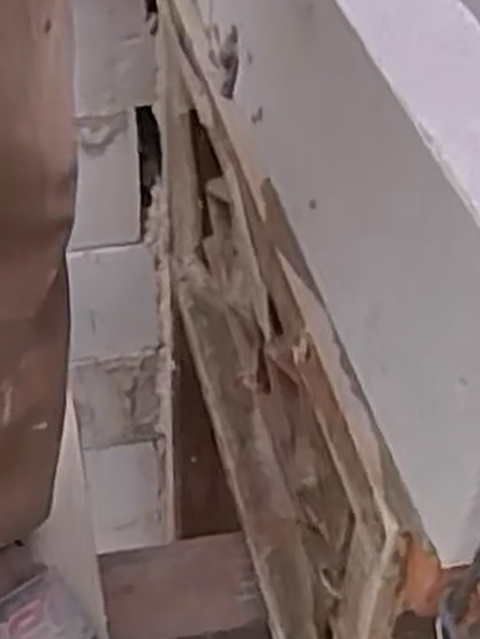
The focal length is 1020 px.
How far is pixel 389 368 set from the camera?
58.9 cm

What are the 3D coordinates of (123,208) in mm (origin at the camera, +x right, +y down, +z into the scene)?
(-155, -146, 1370)

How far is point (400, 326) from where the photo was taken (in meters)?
0.56

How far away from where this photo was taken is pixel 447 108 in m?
0.52

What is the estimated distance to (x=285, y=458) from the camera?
96.9 cm

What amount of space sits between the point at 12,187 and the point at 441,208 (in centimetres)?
29.9

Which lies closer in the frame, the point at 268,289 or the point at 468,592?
the point at 468,592

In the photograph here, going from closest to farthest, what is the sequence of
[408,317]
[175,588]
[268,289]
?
[408,317] < [268,289] < [175,588]

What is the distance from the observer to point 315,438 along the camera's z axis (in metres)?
0.84

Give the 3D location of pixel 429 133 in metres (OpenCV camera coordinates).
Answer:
(0.091, -0.089, 0.496)

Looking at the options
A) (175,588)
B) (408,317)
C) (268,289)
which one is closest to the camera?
(408,317)

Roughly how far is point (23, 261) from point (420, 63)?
304 millimetres

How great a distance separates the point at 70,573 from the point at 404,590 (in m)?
0.46

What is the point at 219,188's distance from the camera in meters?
1.15

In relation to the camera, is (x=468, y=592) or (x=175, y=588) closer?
(x=468, y=592)

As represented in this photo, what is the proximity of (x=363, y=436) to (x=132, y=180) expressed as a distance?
0.78m

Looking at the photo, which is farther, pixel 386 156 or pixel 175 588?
pixel 175 588

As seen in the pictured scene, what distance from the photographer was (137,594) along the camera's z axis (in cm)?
106.7

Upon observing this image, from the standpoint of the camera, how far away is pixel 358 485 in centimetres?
62.7

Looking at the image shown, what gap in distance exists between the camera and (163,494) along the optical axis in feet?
5.84

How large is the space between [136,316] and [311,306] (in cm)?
80.9

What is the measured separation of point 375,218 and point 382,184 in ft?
0.08

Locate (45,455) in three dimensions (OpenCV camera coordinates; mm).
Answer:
(-173, 122, 902)
